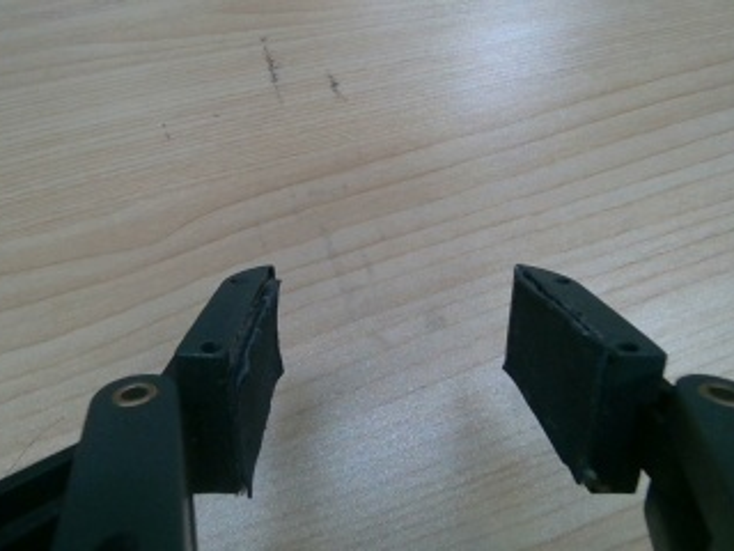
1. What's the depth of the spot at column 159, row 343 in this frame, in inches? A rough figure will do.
about 5in
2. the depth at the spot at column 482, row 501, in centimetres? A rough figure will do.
about 11cm
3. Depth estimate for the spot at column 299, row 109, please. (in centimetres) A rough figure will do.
about 18cm
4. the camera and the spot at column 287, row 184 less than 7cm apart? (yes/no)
no
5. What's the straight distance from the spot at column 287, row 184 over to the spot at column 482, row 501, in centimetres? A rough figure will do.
about 11cm
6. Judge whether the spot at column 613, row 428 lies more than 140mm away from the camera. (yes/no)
no
